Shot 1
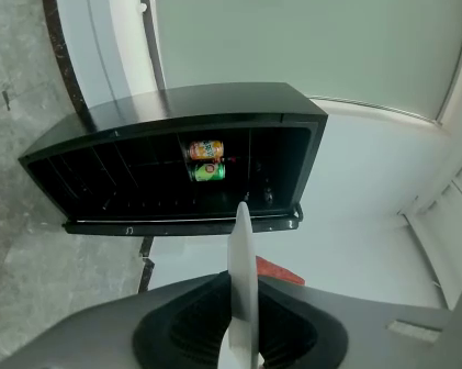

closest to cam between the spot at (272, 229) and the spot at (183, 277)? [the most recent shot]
The spot at (272, 229) is in front.
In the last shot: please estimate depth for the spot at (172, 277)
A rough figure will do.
The spot at (172, 277) sits about 1209 mm away.
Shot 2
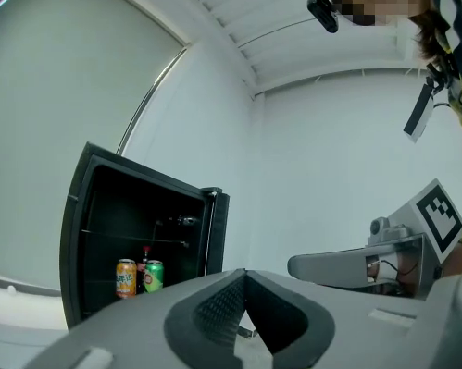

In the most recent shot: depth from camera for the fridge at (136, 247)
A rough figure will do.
443 mm, roughly.
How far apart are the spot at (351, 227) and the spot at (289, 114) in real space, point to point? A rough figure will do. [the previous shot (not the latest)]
Just about 1556 mm.
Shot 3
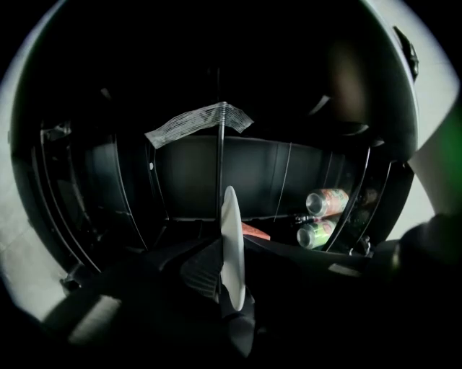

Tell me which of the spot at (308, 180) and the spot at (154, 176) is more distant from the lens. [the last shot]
The spot at (308, 180) is deeper.
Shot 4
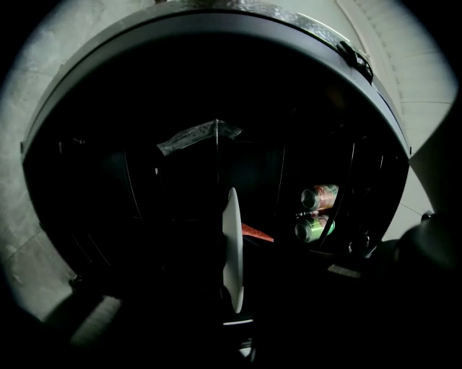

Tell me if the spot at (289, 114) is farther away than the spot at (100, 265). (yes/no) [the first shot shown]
no
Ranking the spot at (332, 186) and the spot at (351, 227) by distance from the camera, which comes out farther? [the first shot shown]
The spot at (351, 227), it's more distant.
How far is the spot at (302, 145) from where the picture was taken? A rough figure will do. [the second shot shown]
The spot at (302, 145) sits about 1216 mm away.
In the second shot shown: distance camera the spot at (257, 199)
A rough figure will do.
I'd estimate 1285 mm.
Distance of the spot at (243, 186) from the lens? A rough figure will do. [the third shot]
Roughly 327 mm from the viewpoint.
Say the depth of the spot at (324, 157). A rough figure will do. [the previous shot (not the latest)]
319 mm, roughly.
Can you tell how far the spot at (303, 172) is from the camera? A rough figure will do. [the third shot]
I'd estimate 329 mm.
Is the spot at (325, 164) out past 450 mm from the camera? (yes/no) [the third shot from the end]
yes
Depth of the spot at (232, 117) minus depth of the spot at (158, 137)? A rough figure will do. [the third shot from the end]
594 mm farther.
